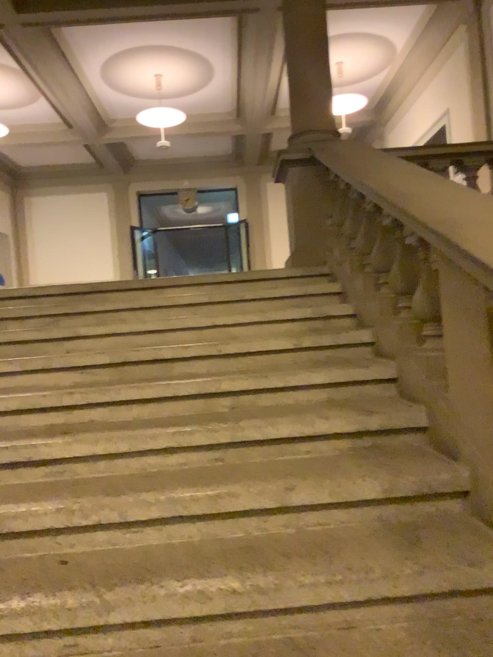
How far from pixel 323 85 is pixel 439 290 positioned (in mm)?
2933

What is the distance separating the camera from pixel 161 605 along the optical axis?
1.40 metres

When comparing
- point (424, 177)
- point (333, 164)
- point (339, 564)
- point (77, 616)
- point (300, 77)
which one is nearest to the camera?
point (77, 616)

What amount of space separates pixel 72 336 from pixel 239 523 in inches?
68.2

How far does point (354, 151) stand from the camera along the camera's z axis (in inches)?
132

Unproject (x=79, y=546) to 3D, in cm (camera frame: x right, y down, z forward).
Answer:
(-52, 70, 170)

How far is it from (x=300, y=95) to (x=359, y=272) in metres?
1.86

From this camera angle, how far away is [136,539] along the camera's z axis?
5.69 feet

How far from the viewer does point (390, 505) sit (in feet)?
5.83

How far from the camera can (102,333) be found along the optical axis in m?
3.07

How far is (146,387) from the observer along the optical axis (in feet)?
8.13

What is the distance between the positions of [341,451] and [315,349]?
32.6 inches

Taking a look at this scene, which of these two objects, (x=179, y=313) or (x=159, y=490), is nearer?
(x=159, y=490)

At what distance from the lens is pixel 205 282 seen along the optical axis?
3639mm

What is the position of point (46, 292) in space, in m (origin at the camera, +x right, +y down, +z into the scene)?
(-1.41, -0.20, 3.85)

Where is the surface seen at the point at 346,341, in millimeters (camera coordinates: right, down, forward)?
(523, 103, 2814)

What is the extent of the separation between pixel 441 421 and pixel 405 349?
1.61 feet

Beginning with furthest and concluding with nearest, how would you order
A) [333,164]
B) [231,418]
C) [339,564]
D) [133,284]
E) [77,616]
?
[133,284]
[333,164]
[231,418]
[339,564]
[77,616]

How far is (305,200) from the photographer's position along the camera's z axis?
4094 millimetres

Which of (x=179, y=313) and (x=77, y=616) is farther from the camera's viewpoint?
(x=179, y=313)

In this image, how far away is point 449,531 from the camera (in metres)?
1.64

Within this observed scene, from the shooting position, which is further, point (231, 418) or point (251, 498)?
point (231, 418)

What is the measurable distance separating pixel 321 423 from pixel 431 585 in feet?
2.73
